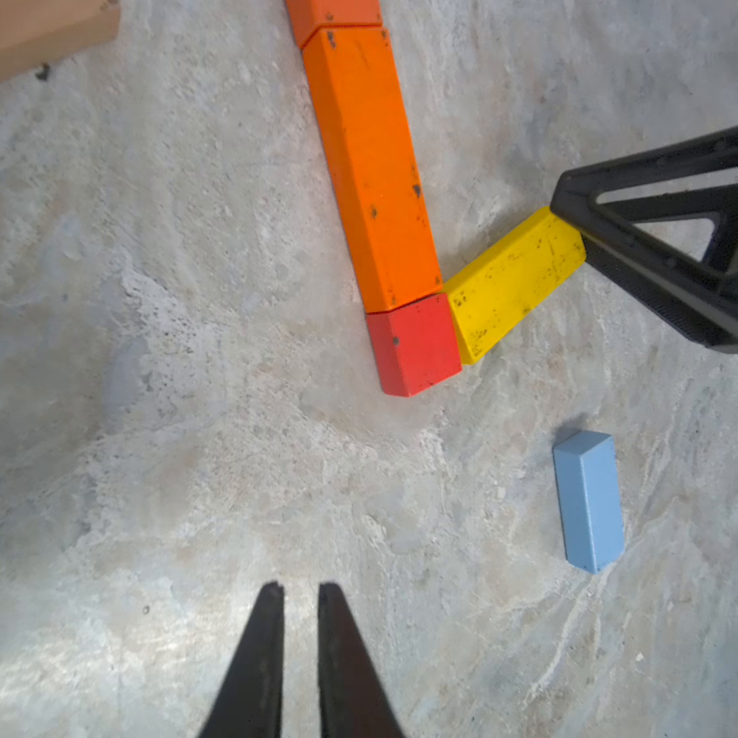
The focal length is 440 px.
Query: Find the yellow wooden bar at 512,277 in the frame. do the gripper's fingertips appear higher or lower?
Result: lower
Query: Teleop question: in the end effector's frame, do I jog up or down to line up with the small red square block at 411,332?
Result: up
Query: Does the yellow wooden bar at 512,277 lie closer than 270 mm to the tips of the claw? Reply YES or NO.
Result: YES
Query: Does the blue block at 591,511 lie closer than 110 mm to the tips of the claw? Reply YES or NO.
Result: NO
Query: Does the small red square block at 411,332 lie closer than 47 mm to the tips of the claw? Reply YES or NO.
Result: NO
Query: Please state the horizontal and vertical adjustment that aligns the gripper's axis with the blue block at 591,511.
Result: right: 142 mm, down: 77 mm
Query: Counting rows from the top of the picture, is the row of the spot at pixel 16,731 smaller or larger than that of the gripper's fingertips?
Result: larger
